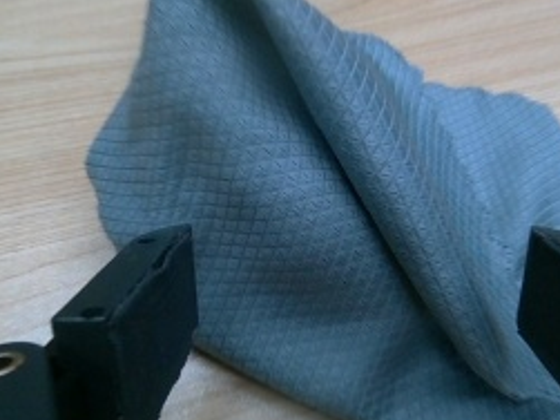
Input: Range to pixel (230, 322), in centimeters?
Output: 11.4 centimeters or so.
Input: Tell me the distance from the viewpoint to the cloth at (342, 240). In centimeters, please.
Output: I'd say 10.3 centimeters.
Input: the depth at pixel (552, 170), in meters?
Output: Estimated at 0.141 meters.
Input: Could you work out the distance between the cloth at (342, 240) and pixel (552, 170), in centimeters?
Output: The distance is about 8.1 centimeters.
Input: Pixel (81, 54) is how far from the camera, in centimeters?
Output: The depth is 18.5 centimeters.
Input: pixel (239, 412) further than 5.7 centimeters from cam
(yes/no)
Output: Yes
